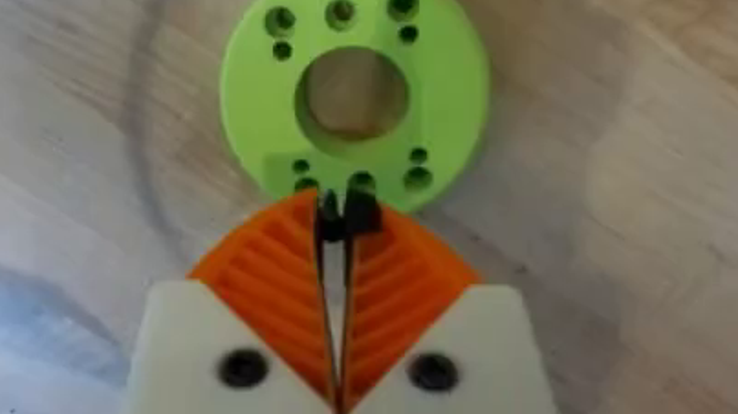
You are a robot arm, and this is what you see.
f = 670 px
How far is pixel x=394, y=96 from where the picture was taken? A rough figure will do.
Around 23 cm.
What distance separates pixel x=370, y=222 from the camera? A rough figure will do.
It's 19 cm away.
Depth estimate for pixel x=596, y=57, please. A rough figure will do.
23 cm or so.
Which is nearer to the camera, would you say: pixel x=451, y=341 or pixel x=383, y=6?
Pixel x=451, y=341.
Find the depth of pixel x=645, y=87. A rough figure will do.
Close to 23 cm.
I'm wondering how far pixel x=596, y=57 is from pixel x=231, y=30. A rough figure will do.
~12 cm
